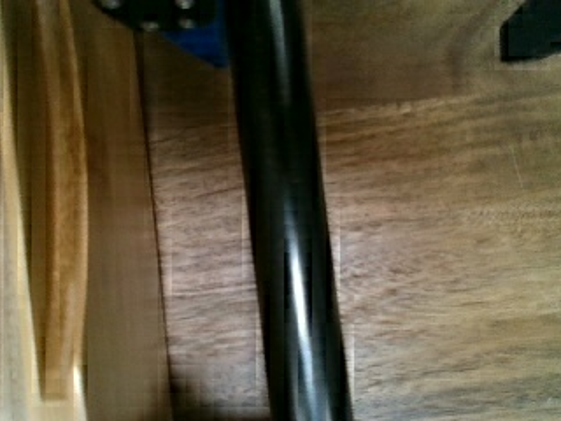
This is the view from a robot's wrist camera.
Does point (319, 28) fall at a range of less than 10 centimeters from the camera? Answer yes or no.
No

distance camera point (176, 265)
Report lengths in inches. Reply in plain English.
The depth of point (176, 265) is 8.2 inches.

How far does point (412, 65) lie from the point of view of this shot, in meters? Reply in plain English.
Along the camera's viewing axis, point (412, 65) is 0.215 meters out.

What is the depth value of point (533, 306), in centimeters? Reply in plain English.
Looking through the camera, point (533, 306) is about 21.3 centimeters away.

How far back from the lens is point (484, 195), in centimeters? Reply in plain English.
The camera is separated from point (484, 195) by 21.4 centimeters.

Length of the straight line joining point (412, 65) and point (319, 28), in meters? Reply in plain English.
Taking depth into account, point (412, 65) and point (319, 28) are 0.039 meters apart.

